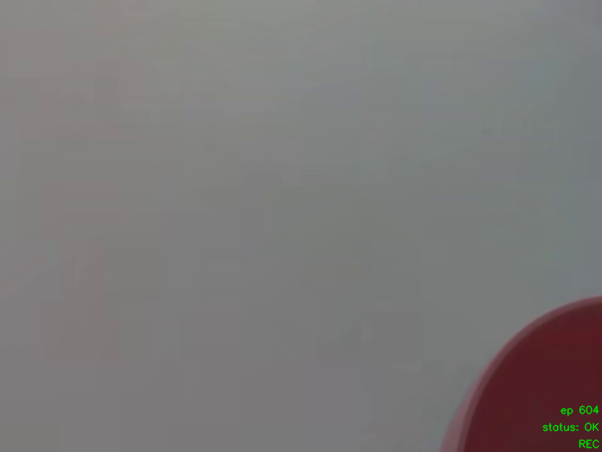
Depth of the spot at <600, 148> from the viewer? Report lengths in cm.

42.5

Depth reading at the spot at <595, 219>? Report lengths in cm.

39.6

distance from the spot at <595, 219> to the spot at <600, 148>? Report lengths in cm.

6.3

